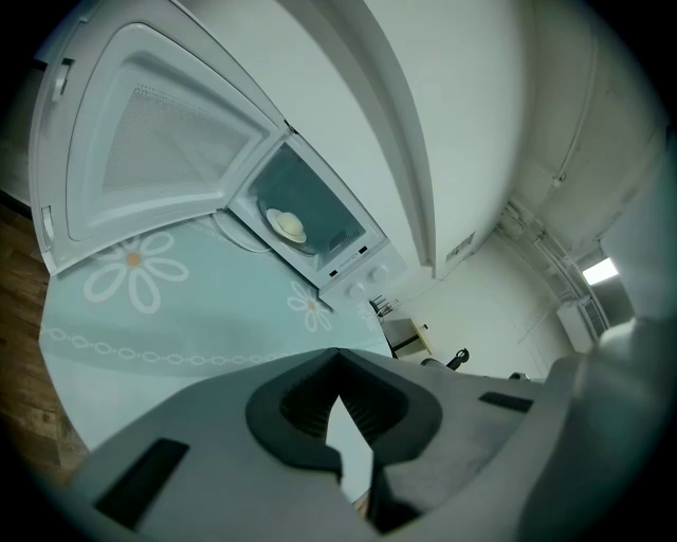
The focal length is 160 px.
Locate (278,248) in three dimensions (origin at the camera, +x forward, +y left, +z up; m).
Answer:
(0.401, 0.154, 0.059)

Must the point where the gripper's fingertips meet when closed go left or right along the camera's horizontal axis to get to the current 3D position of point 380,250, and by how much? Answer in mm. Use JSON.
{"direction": "right", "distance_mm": 95}

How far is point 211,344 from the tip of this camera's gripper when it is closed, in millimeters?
189

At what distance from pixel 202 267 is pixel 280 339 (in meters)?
0.186

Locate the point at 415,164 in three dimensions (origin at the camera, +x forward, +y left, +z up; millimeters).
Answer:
(801, -465, 638)

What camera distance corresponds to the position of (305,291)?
435mm

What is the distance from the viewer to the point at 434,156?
2.174ft

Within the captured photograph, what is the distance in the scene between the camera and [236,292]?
25.3cm

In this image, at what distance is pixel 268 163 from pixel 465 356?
2928mm

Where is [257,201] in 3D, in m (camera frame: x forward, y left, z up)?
(0.399, 0.224, 0.193)

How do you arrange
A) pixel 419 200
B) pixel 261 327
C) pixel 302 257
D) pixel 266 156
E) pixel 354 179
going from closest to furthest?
1. pixel 261 327
2. pixel 266 156
3. pixel 302 257
4. pixel 354 179
5. pixel 419 200

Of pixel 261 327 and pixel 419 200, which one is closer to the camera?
pixel 261 327

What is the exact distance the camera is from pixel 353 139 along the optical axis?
611mm

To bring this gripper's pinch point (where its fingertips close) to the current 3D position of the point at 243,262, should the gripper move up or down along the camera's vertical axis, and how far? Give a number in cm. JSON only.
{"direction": "up", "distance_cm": 7.2}

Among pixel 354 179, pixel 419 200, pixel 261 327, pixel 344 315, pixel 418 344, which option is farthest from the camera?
pixel 418 344

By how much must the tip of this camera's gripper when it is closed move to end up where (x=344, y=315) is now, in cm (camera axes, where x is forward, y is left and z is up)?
(42.0, -1.4, -10.1)

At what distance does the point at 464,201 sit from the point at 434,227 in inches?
15.15

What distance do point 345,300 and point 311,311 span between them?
0.103 metres

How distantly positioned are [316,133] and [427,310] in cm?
300.4

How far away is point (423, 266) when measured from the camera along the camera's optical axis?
7.143 feet

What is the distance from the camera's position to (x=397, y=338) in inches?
107.06

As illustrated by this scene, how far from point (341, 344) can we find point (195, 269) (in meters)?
0.373

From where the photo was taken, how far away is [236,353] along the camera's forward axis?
0.189m

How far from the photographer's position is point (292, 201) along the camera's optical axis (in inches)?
16.89

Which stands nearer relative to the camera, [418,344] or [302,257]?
[302,257]

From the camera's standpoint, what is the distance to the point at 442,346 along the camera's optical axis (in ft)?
7.476

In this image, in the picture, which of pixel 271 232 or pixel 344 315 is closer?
pixel 271 232
